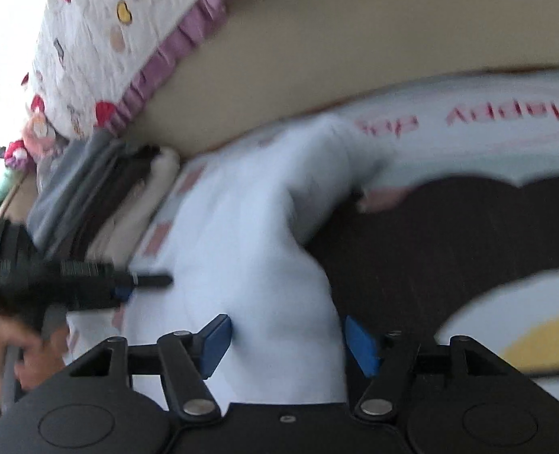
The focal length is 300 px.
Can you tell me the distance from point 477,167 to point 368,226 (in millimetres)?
100

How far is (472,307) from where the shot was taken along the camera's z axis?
0.140 m

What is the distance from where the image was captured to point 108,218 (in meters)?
0.486

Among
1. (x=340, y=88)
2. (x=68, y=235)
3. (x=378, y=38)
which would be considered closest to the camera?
(x=378, y=38)

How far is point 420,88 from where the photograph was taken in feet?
0.944

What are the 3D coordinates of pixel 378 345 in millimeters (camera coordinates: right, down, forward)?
(32, 38, 88)

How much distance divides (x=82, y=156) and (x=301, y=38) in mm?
449

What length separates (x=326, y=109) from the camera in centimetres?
38.2

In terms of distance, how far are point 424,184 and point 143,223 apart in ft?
1.639

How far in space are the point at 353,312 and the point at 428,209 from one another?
0.092m

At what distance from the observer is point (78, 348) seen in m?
0.477

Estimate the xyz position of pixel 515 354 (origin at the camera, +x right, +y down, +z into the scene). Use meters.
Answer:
(0.122, 0.064, 0.109)

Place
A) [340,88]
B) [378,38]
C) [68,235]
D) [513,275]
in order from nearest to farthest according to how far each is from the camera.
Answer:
[513,275], [378,38], [340,88], [68,235]

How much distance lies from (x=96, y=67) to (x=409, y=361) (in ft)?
2.132

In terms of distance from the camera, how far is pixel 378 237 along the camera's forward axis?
21.3cm

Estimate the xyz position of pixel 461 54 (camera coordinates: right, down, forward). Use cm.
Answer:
(18.9, -19.0, 23.8)

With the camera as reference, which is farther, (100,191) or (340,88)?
(100,191)

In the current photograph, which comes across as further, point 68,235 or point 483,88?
point 68,235

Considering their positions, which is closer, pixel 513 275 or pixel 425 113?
pixel 513 275

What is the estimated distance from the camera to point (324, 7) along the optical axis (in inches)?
10.32

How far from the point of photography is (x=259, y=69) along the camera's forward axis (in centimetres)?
37.5

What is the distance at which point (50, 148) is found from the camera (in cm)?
73.7

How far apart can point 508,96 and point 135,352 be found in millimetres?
329
